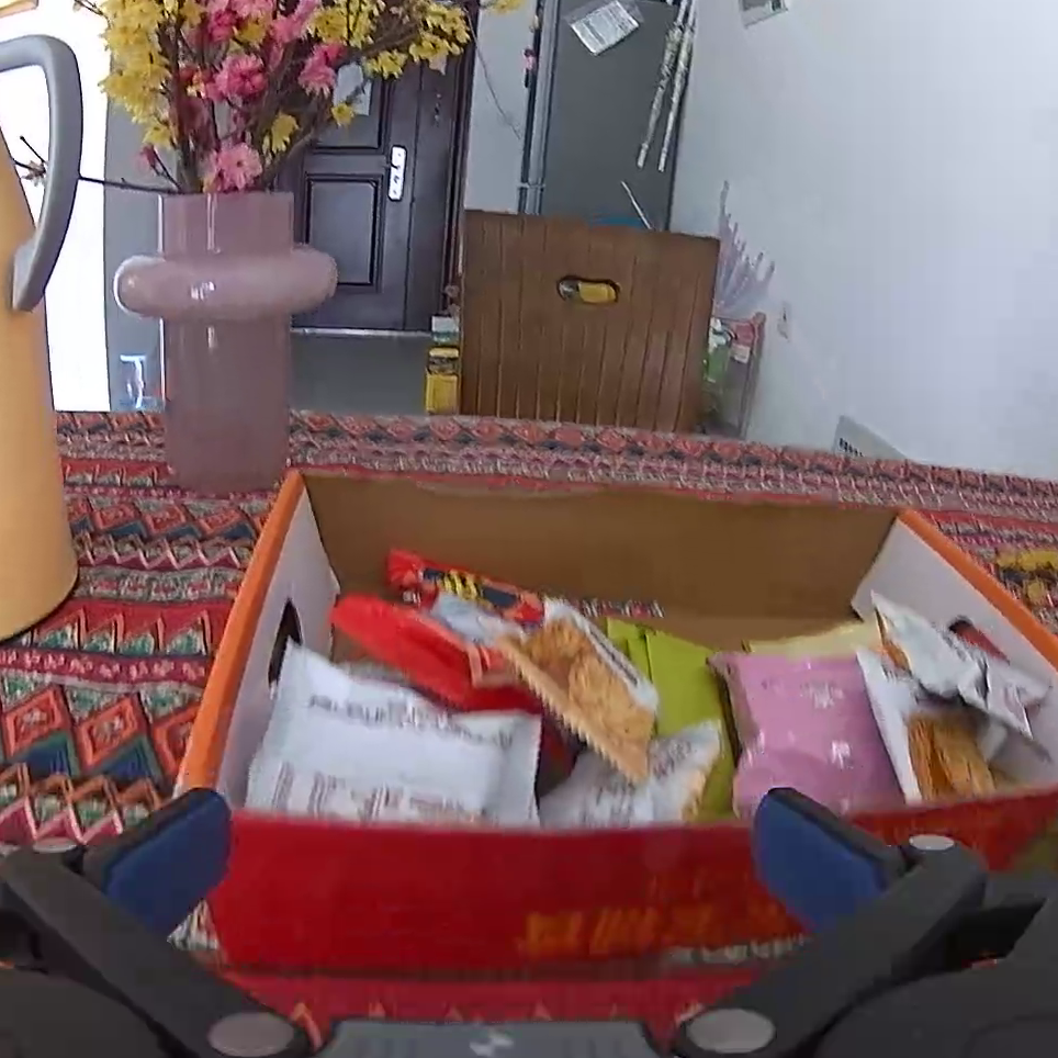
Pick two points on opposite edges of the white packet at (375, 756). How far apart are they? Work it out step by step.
True size ≈ 7.7 cm
Opposite edges: (269, 724), (534, 805)
Apparent size = √((534 - 269)² + (805 - 724)²) = 277 px
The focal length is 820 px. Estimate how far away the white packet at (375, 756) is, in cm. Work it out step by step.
Distance = focal length · true size / apparent size = 820 · 7.7 / 277 = 22.8 cm
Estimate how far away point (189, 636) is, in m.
0.369
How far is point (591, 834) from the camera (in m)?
0.192
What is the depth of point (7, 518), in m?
0.336
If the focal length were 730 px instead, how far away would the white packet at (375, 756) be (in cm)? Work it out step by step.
Distance = focal length · true size / apparent size = 730 · 7.7 / 277 = 20.3 cm
